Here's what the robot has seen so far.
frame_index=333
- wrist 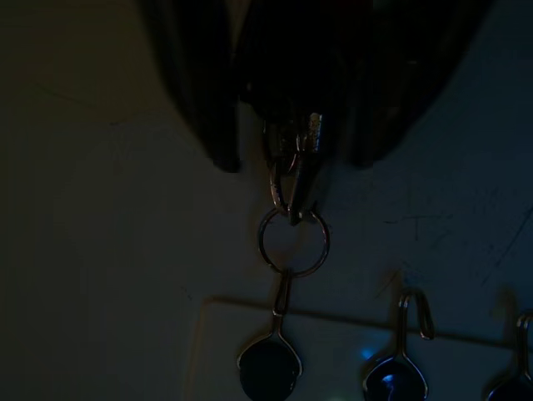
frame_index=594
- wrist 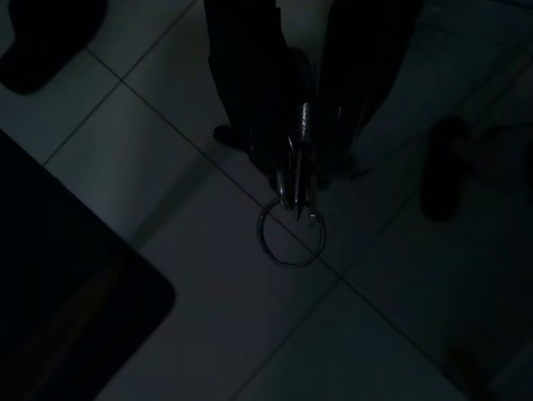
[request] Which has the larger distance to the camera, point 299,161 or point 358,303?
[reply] point 358,303
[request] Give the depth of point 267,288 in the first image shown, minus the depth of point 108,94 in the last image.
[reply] -0.549 m
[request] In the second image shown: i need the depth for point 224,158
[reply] approx. 0.633 m
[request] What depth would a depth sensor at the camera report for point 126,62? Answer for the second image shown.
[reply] approx. 0.674 m
